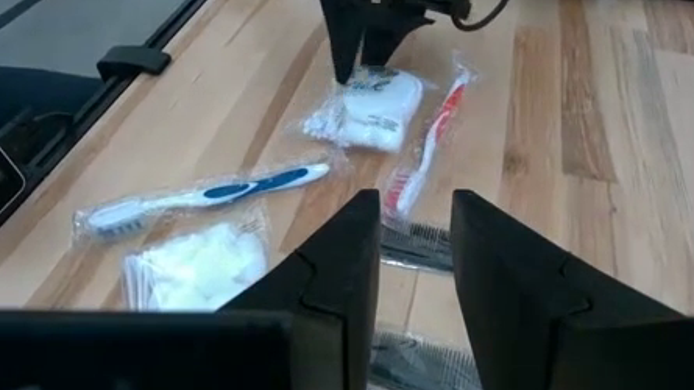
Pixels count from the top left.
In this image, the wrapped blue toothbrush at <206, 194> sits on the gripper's left.
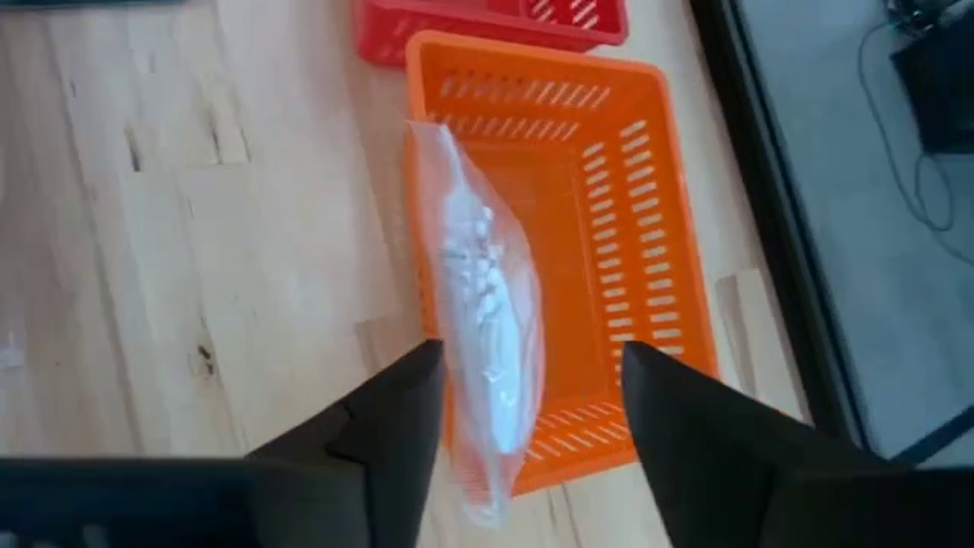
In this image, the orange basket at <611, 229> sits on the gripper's right.
